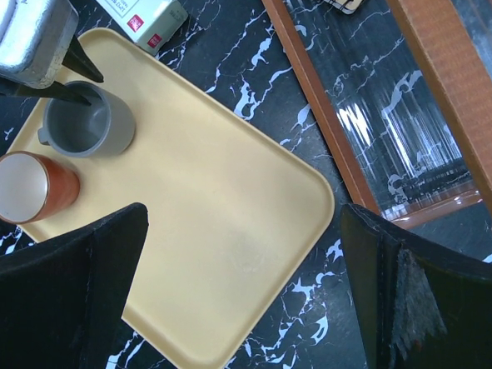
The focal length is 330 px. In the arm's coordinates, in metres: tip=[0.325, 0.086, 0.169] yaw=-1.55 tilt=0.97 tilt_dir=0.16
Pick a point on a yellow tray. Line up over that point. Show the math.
Yellow tray: at (240, 210)
Where the gripper would land: (280, 203)
Offset right in the picture ≈ -0.038 m
Offset up in the picture ≈ -0.006 m
Picture right, in the arm's axes = (cos(yaw), sin(yaw)) = (cos(-1.55), sin(-1.55)) = (0.021, -1.000)
Picture up, in the arm's axes = (-sin(yaw), cos(yaw)) = (1.000, 0.021)
Move = offset right * picture right + offset up * picture up = -0.038 * (0.021, -1.000) + (-0.006) * (1.000, 0.021) = (-0.007, 0.038) m
Target = tip + move = (0.325, 0.086) + (-0.007, 0.038) = (0.318, 0.124) m
Distance to move = sqrt((-0.007)^2 + 0.038^2) = 0.039 m
Already lined up (within 0.02 m)? 0.039 >= 0.02, so no
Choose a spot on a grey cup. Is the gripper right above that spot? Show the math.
Grey cup: at (79, 131)
Where the gripper would land: (280, 203)
Offset right in the picture ≈ -0.190 m
Offset up in the picture ≈ 0.069 m
Picture right, in the arm's axes = (cos(yaw), sin(yaw)) = (cos(-1.55), sin(-1.55)) = (0.021, -1.000)
Picture up, in the arm's axes = (-sin(yaw), cos(yaw)) = (1.000, 0.021)
Move = offset right * picture right + offset up * picture up = -0.190 * (0.021, -1.000) + 0.069 * (1.000, 0.021) = (0.065, 0.191) m
Target = tip + move = (0.325, 0.086) + (0.065, 0.191) = (0.390, 0.277) m
Distance to move = sqrt(0.065^2 + 0.191^2) = 0.202 m
Lined up (within 0.02 m)? 0.202 >= 0.02, so no
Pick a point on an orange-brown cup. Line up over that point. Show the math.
Orange-brown cup: at (35, 187)
Where the gripper would land: (280, 203)
Offset right in the picture ≈ -0.208 m
Offset up in the picture ≈ 0.014 m
Picture right, in the arm's axes = (cos(yaw), sin(yaw)) = (cos(-1.55), sin(-1.55)) = (0.021, -1.000)
Picture up, in the arm's axes = (-sin(yaw), cos(yaw)) = (1.000, 0.021)
Move = offset right * picture right + offset up * picture up = -0.208 * (0.021, -1.000) + 0.014 * (1.000, 0.021) = (0.010, 0.208) m
Target = tip + move = (0.325, 0.086) + (0.010, 0.208) = (0.335, 0.294) m
Distance to move = sqrt(0.010^2 + 0.208^2) = 0.208 m
Already lined up (within 0.02 m)? 0.208 >= 0.02, so no
